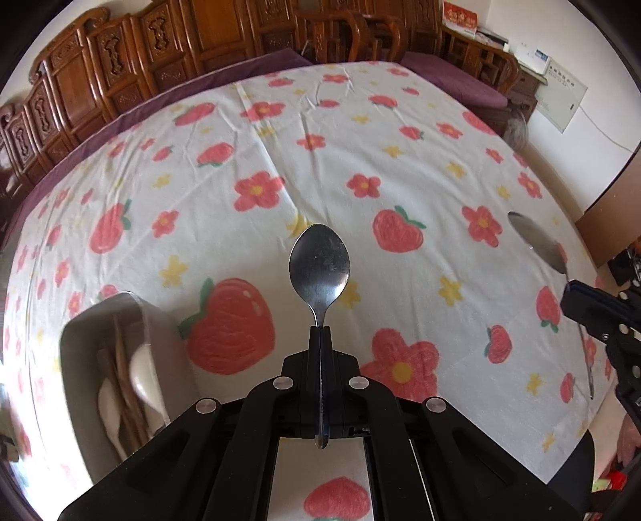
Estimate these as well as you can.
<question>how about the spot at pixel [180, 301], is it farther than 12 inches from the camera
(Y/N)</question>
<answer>N.</answer>
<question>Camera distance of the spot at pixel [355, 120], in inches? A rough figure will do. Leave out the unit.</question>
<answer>12</answer>
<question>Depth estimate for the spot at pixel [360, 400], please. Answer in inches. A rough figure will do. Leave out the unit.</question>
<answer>3</answer>
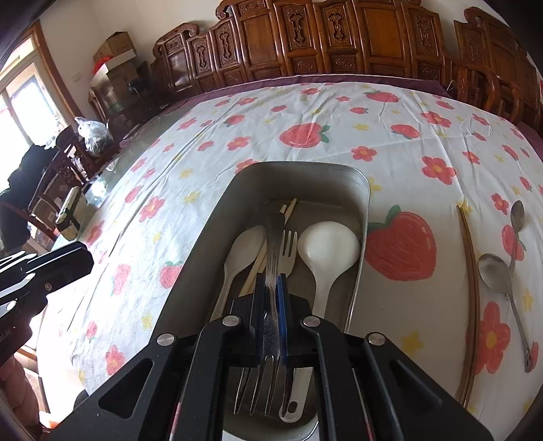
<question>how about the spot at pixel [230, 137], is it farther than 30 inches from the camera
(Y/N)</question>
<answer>N.</answer>
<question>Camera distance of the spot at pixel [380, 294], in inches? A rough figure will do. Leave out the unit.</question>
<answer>6</answer>
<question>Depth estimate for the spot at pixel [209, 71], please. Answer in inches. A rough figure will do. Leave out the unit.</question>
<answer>43</answer>
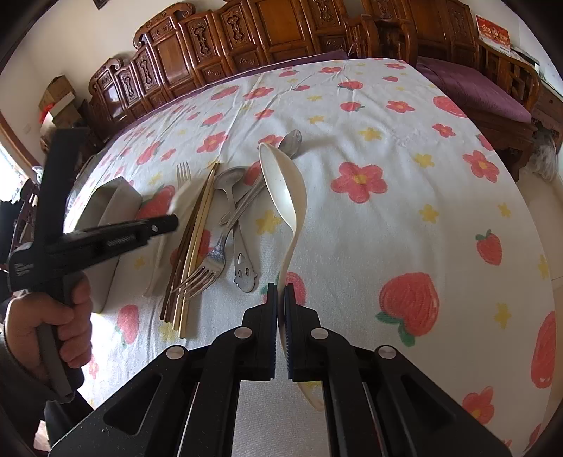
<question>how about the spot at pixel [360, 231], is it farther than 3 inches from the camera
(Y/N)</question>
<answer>Y.</answer>
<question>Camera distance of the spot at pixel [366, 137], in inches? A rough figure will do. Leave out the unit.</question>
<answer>9</answer>
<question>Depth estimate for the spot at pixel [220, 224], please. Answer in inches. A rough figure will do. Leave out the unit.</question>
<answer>9</answer>
